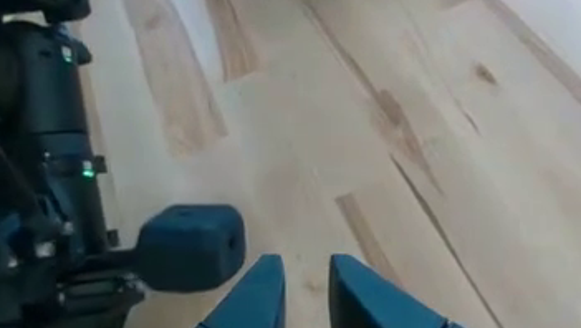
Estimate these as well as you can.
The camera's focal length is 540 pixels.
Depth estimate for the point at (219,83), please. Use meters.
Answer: 0.405 meters.
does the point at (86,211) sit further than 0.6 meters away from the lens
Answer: Nope.
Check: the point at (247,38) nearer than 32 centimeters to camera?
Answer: Nope.
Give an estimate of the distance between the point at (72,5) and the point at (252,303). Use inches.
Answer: 9.3 inches.
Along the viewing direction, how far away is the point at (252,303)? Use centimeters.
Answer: 8.1 centimeters.
